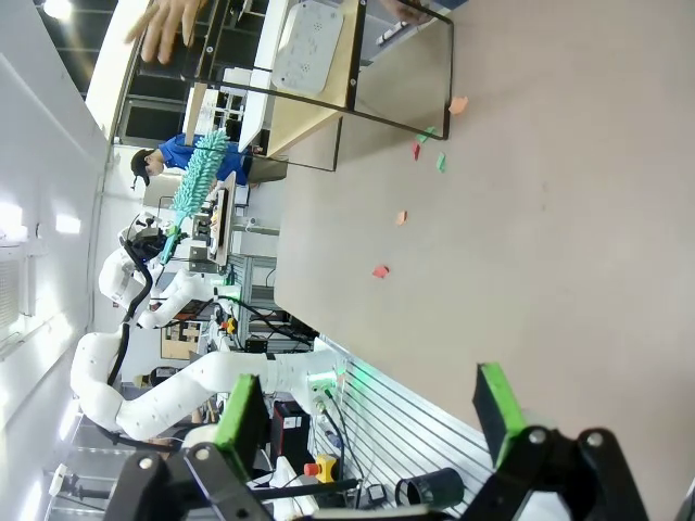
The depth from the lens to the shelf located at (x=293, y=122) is 25.6 in.
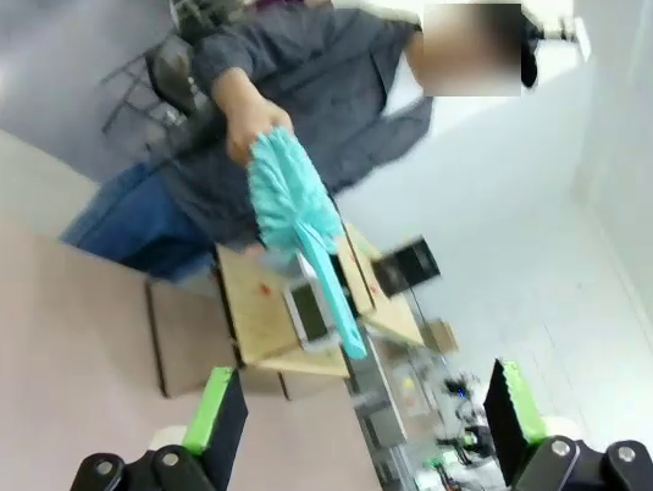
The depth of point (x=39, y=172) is 65.2 in.
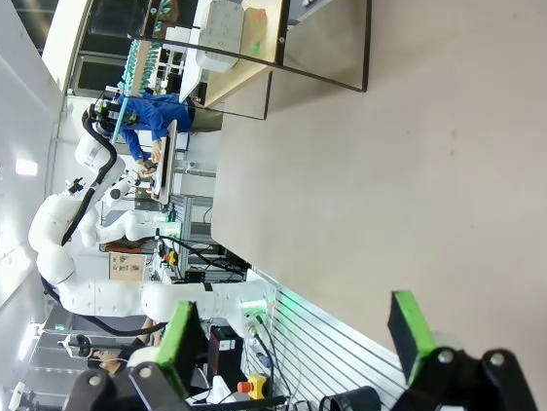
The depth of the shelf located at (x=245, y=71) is 22.1 in.
